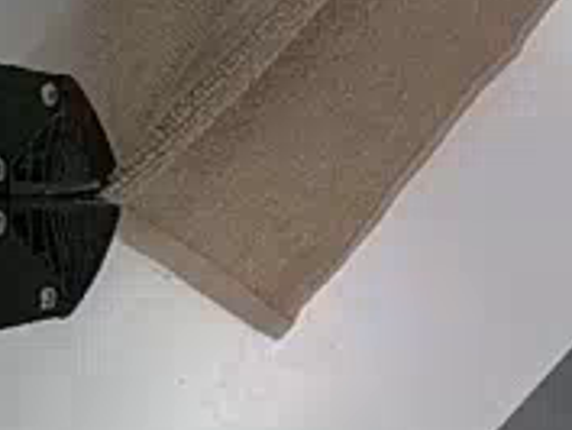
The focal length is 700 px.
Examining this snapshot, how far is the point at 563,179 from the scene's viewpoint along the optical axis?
42.4 centimetres

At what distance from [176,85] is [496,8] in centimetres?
16.9

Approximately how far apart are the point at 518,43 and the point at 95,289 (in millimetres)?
253

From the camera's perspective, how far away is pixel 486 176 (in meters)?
0.404

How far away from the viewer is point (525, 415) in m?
1.756

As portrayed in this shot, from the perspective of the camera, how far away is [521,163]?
0.408 m

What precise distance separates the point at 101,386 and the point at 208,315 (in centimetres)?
6.4

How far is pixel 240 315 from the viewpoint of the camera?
1.215 ft

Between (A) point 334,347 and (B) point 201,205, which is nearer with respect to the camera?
(B) point 201,205

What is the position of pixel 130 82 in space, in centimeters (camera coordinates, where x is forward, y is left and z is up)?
(32.0, 6.8, 5.9)

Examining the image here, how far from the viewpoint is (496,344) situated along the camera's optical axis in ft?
1.495

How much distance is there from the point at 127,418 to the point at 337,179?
16.8 cm

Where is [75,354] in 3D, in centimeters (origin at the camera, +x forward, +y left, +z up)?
(36.0, 10.2, -6.8)

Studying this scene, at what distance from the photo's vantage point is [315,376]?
0.415 m

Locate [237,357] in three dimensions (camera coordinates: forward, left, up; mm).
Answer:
(393, 26, -78)

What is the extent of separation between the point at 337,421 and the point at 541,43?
255 millimetres

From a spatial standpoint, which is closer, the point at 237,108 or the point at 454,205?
the point at 237,108

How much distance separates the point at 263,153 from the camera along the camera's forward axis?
13.45 inches

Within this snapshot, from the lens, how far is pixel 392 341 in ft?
1.394

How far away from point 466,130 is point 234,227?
5.61 inches

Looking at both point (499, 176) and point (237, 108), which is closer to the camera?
point (237, 108)
